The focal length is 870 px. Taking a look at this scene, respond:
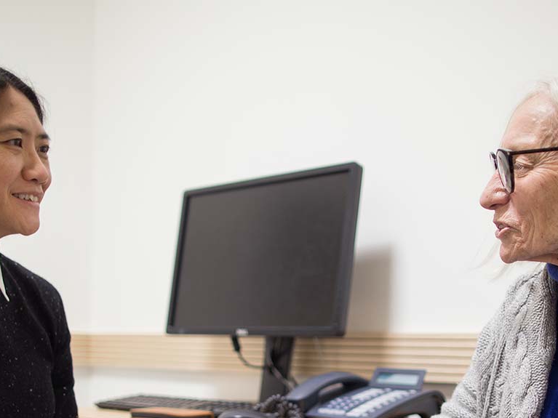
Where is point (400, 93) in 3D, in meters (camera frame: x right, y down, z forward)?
(0.33, -0.31, 2.35)

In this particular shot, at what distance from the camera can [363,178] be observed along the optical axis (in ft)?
7.95

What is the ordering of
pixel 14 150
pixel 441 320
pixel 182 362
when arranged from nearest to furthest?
pixel 14 150, pixel 441 320, pixel 182 362

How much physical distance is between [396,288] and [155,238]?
1.00 meters

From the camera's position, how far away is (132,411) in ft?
7.45

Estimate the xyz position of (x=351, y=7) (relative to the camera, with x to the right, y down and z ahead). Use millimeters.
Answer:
(210, -586, 2532)

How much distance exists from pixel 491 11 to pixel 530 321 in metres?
1.07

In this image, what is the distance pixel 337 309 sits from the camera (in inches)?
85.1

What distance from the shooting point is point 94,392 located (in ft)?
10.4

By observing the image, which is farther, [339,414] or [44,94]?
[44,94]

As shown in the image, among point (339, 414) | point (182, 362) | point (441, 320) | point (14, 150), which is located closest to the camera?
point (14, 150)

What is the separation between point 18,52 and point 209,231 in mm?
1033

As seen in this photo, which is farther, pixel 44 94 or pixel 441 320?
pixel 44 94

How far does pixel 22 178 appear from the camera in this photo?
1548mm

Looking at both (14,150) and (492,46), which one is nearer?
(14,150)

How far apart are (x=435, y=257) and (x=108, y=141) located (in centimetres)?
147

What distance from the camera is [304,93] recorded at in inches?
103

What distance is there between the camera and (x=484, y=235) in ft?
6.92

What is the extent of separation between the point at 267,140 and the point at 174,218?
0.46 metres

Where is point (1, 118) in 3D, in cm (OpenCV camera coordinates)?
(-48, -16, 154)

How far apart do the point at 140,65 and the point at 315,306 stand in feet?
4.33

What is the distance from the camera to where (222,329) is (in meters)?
2.45

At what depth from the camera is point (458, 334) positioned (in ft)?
6.89
